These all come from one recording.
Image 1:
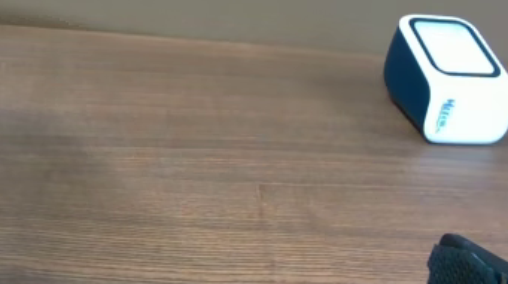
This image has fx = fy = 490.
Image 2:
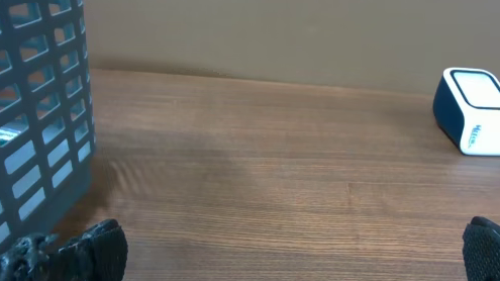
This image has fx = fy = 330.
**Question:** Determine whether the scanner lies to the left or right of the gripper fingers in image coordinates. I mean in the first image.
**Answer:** right

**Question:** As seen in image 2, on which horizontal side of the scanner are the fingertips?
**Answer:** left

